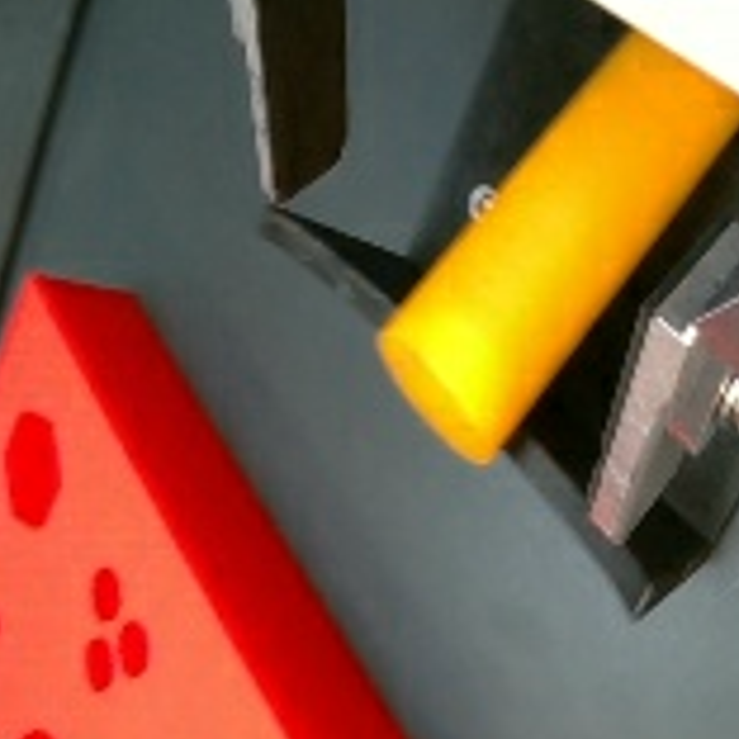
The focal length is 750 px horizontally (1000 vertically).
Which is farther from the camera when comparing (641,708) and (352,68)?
(352,68)

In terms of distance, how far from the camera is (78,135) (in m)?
0.370

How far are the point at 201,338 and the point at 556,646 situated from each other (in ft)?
0.575

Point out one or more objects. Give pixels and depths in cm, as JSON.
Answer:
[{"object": "small yellow-orange oval peg", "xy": [551, 243], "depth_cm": 16.6}]

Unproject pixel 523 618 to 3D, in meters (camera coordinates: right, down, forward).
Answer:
(0.049, 0.060, 0.231)

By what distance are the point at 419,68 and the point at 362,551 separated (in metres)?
0.129

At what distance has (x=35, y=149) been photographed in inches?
14.90

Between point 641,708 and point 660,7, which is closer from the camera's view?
point 660,7

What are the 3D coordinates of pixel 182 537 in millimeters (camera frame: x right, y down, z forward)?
(-63, 43, 252)

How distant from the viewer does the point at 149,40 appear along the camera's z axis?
0.343 meters

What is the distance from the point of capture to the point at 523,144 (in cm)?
23.2

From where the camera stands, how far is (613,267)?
6.68 inches

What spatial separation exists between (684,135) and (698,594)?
0.095 m

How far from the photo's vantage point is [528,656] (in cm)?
23.0

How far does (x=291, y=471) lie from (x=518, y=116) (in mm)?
128

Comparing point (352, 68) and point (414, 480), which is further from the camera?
point (352, 68)

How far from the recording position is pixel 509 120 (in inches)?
9.24

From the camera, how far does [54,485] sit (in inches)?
12.70
